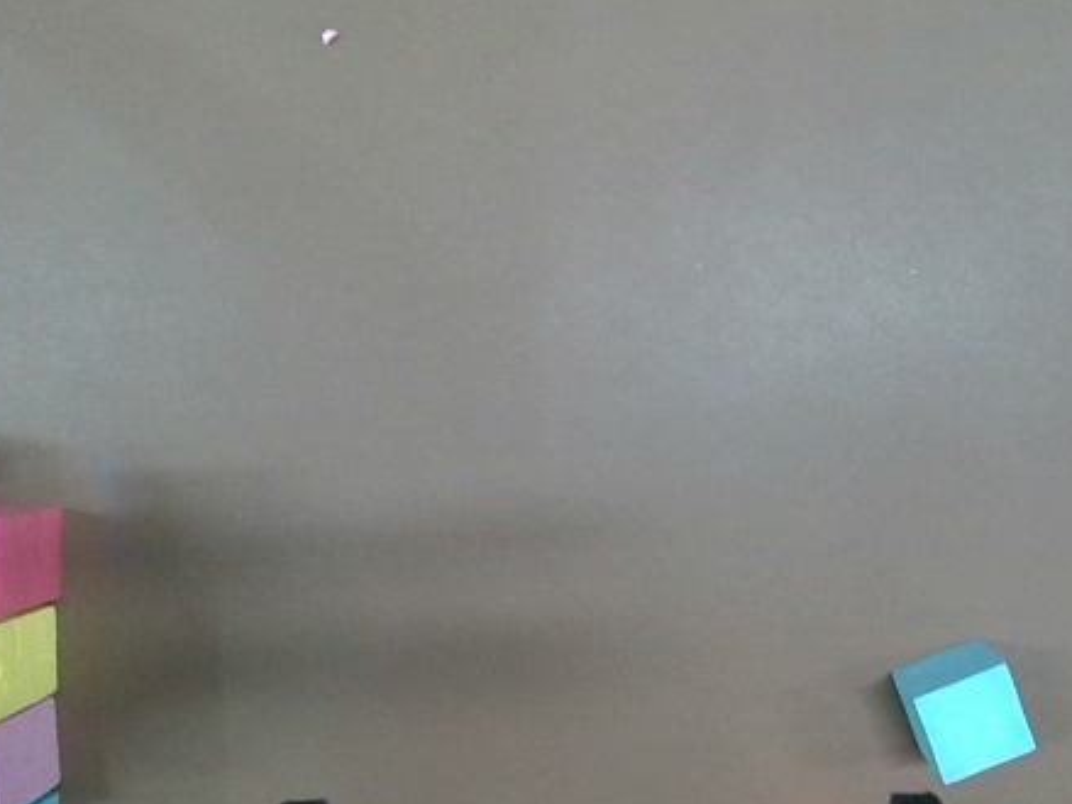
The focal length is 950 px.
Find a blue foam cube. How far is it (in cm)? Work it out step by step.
Location: (960, 702)
Endpoints: (942, 653), (988, 769)
Apparent size = √((988 − 942)² + (769 − 653)²) = 125 px
True size ≈ 7.5 cm
Distance = focal length × true size / apparent size = 950 × 7.5 / 125 = 57.0 cm
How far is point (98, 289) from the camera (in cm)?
59.5
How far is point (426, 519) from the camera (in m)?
0.611
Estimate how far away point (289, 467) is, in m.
0.607
